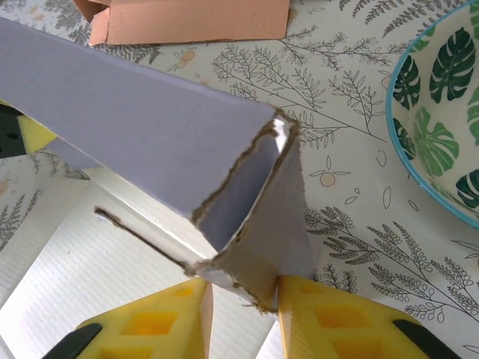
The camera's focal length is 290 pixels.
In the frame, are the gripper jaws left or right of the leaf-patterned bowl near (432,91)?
Left.
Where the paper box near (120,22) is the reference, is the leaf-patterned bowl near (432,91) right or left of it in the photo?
Right.
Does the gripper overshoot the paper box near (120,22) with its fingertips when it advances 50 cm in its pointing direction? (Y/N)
Y.
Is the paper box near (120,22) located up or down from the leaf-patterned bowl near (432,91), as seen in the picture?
Up.
